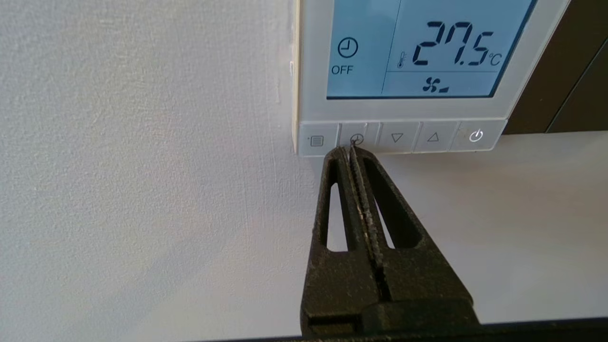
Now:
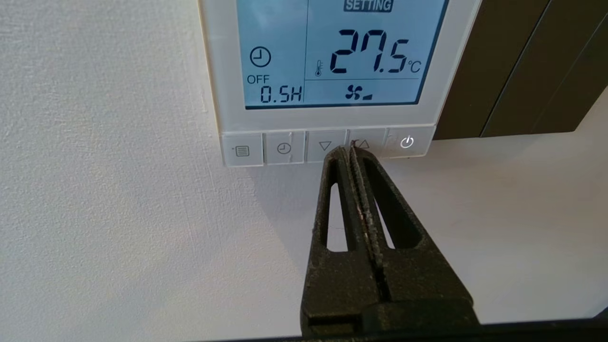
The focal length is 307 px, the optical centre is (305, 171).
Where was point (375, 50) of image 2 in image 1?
[459, 42]
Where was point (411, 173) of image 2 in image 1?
[469, 169]
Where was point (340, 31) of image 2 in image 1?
[428, 23]
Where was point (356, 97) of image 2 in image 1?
[433, 89]
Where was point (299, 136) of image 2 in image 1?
[373, 127]
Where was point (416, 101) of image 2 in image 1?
[491, 95]
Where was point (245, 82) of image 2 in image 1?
[329, 72]
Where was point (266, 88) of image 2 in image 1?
[348, 79]
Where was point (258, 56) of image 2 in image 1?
[346, 46]
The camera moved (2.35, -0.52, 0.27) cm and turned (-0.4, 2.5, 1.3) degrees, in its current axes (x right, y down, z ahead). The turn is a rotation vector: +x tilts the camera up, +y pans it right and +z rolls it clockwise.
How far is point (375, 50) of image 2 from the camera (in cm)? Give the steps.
In image 1: (459, 42)
Lens distortion: small
With the camera's turn undone = (459, 42) rotated by (0.4, -2.5, -1.3) degrees = (440, 39)
Shift in x = 440 − 375 = 65 px
Pixels from centre = 440 − 305 = 135 px
Depth = (focal length × move right − pixels from centre × move ahead) ÷ shift = (307 × 2.35 − 135 × 0.27) ÷ 65 = (721.45 − 36.45) ÷ 65 = 685 ÷ 65 = 10.5 cm
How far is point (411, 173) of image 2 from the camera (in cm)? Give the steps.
In image 1: (469, 169)
Lens distortion: small
With the camera's turn undone = (469, 169) rotated by (0.4, -2.5, -1.3) degrees = (452, 163)
Shift in x = 452 − 411 = 41 px
Pixels from centre = 452 − 305 = 147 px
Depth = (focal length × move right − pixels from centre × move ahead) ÷ shift = (307 × 2.35 − 147 × 0.27) ÷ 41 = (721.45 − 39.69) ÷ 41 = 681.76 ÷ 41 = 16.6 cm
